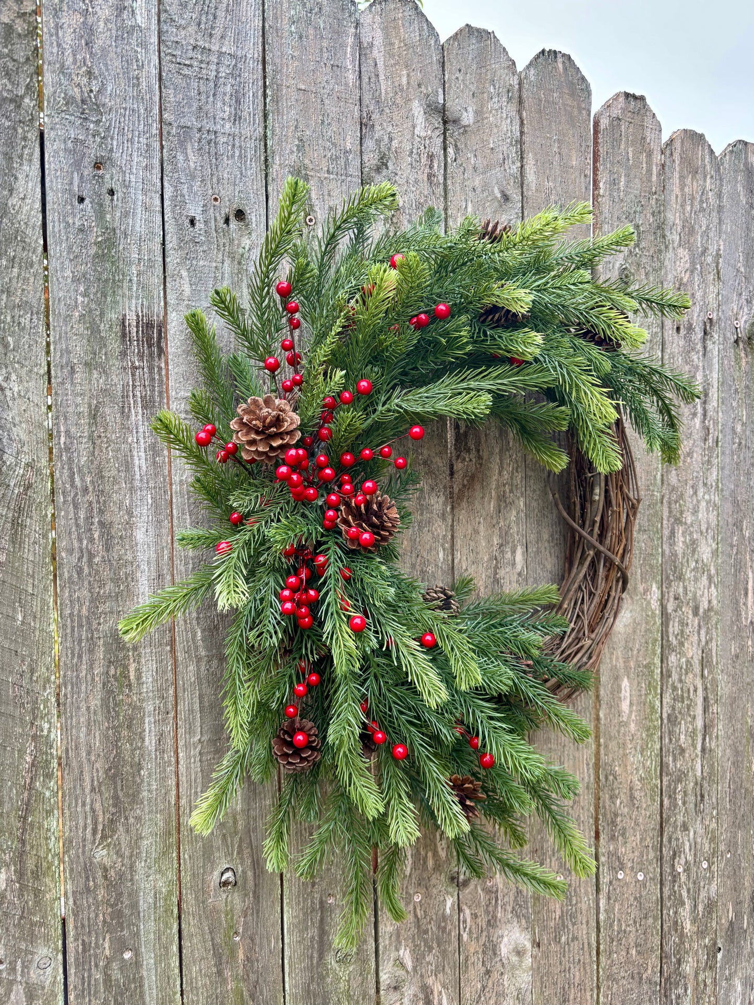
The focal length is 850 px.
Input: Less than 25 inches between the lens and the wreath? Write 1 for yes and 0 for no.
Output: 0
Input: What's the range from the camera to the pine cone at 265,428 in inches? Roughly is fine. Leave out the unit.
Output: 31
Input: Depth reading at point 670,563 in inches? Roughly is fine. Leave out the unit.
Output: 46
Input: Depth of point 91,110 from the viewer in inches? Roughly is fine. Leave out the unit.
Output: 34
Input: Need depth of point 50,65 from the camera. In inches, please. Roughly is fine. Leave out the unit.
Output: 33
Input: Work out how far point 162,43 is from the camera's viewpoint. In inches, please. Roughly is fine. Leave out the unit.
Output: 35
